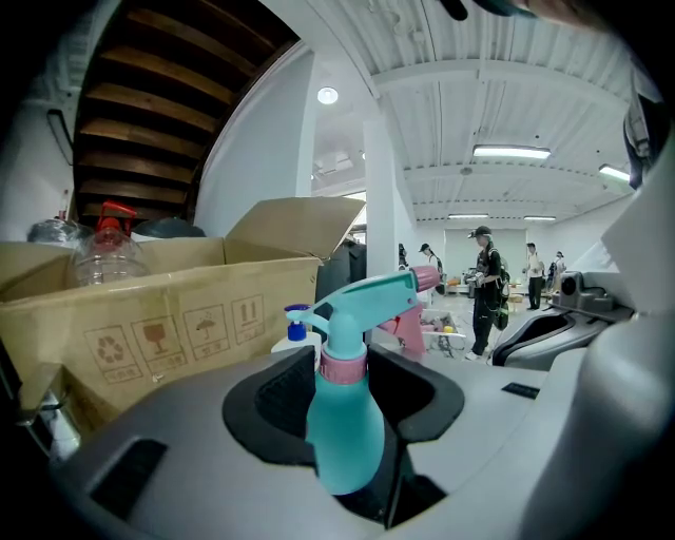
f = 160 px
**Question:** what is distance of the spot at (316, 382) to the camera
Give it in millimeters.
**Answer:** The spot at (316, 382) sits 89 millimeters from the camera.

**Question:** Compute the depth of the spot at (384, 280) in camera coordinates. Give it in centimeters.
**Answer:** In camera coordinates, the spot at (384, 280) has a depth of 9.0 centimeters.

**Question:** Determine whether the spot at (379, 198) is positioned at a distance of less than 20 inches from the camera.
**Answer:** No

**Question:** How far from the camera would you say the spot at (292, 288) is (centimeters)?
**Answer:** The z-distance from the camera to the spot at (292, 288) is 27.4 centimeters.

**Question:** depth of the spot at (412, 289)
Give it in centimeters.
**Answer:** The distance between the lens and the spot at (412, 289) is 9.0 centimeters.

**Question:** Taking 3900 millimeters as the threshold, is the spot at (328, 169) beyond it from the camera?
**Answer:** No

